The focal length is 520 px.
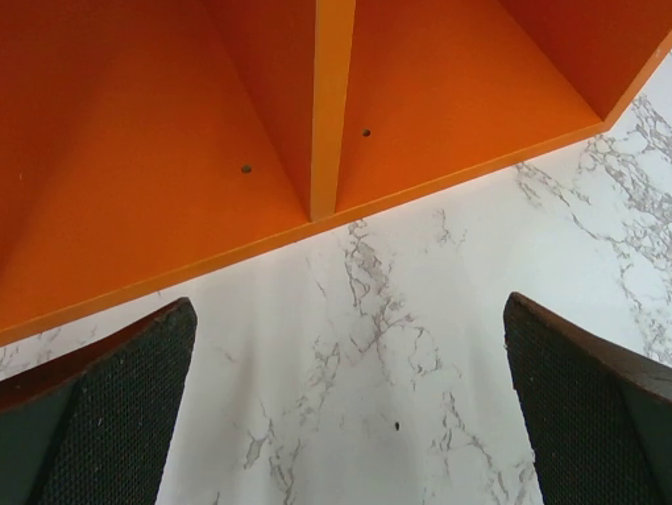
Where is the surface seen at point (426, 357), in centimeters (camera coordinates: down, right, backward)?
(4.6, 3.9, -22.4)

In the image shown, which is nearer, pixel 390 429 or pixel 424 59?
pixel 390 429

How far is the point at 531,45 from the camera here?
0.31 m

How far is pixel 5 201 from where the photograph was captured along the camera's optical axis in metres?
0.24

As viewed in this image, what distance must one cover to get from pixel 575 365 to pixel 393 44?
0.812 ft

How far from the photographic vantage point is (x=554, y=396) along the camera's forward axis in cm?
11.4

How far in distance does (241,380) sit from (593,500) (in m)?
0.15

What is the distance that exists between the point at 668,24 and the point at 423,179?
13.1 cm

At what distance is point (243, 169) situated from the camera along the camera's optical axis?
0.25m

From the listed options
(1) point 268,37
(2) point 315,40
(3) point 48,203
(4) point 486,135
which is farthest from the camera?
(4) point 486,135

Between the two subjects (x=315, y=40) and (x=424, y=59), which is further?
(x=424, y=59)

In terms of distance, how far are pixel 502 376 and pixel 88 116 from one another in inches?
9.25

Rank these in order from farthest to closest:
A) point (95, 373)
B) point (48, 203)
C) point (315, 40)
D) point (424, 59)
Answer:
point (424, 59)
point (48, 203)
point (315, 40)
point (95, 373)

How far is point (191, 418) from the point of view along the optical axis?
0.21m

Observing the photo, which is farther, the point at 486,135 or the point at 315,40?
the point at 486,135

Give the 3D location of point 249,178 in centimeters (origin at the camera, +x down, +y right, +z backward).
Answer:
(-3.6, -4.1, -25.0)

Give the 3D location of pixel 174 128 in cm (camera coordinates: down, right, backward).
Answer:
(-6.2, -8.1, -26.1)

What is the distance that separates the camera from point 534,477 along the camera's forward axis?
0.662 ft

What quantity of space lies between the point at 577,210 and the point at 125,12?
0.906 feet

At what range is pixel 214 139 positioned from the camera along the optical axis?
26.0 centimetres

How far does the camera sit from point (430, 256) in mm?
248

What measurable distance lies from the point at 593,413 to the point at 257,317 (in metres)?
0.16

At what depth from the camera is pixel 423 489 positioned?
198 mm
